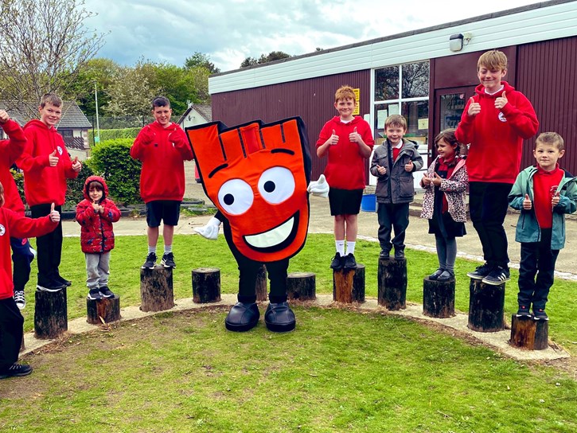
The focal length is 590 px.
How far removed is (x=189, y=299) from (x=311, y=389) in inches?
101

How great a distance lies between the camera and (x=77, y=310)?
5882 mm

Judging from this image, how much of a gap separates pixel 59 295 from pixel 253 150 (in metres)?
2.10

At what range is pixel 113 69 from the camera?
69.1 meters

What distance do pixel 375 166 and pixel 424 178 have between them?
0.50m

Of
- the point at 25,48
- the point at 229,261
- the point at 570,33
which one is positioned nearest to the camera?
the point at 229,261

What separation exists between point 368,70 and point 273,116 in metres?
4.34

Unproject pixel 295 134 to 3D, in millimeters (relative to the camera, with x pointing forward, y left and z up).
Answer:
(5003, -59, 702)

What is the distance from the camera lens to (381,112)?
15707 millimetres

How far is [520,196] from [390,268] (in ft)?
4.85

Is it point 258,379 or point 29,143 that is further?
point 29,143

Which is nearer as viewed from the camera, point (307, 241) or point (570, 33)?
point (307, 241)

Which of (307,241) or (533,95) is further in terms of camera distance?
(533,95)

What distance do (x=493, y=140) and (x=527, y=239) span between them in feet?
2.80

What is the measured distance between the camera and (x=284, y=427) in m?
3.38

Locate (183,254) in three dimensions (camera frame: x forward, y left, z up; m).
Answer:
(8.61, 1.56, -0.56)

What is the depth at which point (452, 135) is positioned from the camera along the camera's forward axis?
18.1 ft

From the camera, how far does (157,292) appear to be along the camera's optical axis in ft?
18.7

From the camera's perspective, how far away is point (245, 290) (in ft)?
17.2

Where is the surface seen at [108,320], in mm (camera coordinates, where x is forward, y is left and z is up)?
(5346, 1667, -963)

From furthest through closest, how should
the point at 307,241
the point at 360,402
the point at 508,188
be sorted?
the point at 307,241 > the point at 508,188 > the point at 360,402

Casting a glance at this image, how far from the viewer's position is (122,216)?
13.1 m

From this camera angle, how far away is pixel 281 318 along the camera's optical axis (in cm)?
508
